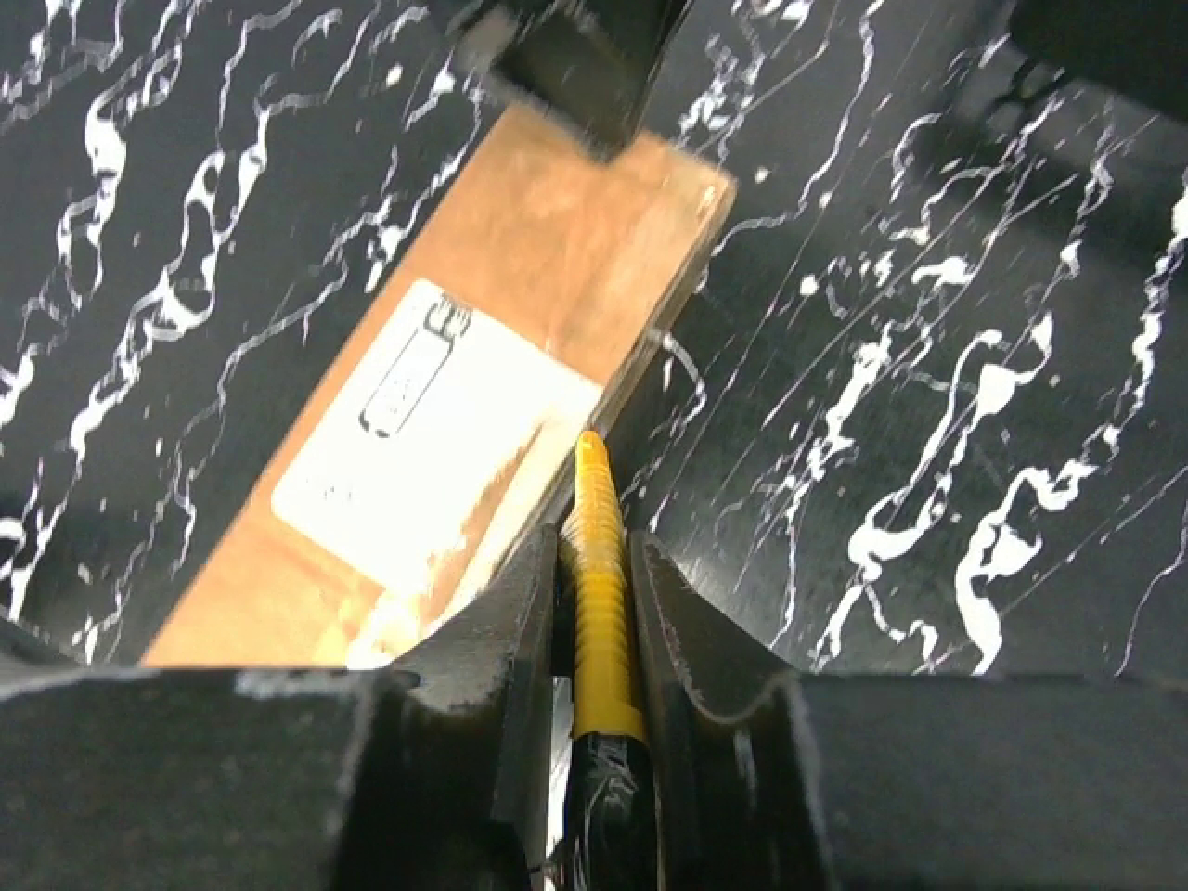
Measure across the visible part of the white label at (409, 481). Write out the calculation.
True size ≈ 7.7 cm
Edge pixels: (354, 564), (511, 332)
Size in the image = √((511 − 354)² + (564 − 332)²) = 280 px
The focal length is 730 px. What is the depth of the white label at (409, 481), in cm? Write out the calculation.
Depth = focal length × true size ÷ size in the image = 730 × 7.7 ÷ 280 = 20.1 cm
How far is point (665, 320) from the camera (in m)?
0.24
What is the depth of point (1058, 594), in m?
0.26
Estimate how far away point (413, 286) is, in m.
0.21
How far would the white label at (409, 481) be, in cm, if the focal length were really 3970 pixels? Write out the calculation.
Depth = focal length × true size ÷ size in the image = 3970 × 7.7 ÷ 280 = 109.2 cm
